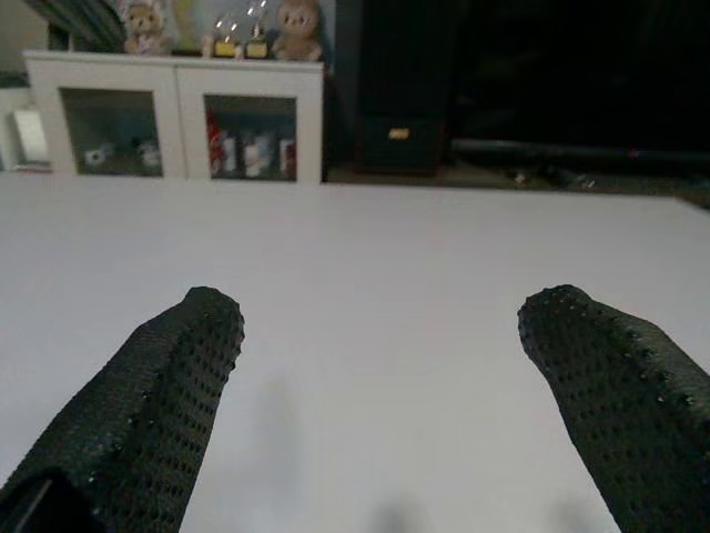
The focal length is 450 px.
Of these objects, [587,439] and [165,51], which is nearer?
[587,439]

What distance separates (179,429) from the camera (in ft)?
0.237

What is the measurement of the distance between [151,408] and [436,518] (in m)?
0.161

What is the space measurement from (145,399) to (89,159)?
1.245 metres

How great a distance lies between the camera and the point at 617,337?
0.076 m

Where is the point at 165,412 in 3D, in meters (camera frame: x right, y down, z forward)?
(-0.029, 0.023, 0.068)

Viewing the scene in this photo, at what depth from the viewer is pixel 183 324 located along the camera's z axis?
3.20 inches

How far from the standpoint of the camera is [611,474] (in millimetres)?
77

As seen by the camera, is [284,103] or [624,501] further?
[284,103]

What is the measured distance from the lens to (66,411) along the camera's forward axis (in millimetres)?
63

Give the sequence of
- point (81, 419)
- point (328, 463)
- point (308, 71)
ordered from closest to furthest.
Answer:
point (81, 419)
point (328, 463)
point (308, 71)

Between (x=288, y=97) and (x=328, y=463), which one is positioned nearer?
(x=328, y=463)

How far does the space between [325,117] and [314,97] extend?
88 millimetres

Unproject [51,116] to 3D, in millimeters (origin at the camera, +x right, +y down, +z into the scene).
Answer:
(-694, -340, 1028)

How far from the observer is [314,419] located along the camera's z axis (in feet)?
0.765

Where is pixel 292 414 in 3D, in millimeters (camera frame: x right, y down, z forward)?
(-32, 79, 236)

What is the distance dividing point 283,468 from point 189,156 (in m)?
1.008

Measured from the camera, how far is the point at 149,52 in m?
1.149

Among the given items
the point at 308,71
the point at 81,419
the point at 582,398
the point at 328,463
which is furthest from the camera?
the point at 308,71

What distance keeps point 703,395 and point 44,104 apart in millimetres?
1270

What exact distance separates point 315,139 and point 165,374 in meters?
1.032

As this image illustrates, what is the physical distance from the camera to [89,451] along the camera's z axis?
0.186 ft

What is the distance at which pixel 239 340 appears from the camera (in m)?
0.103
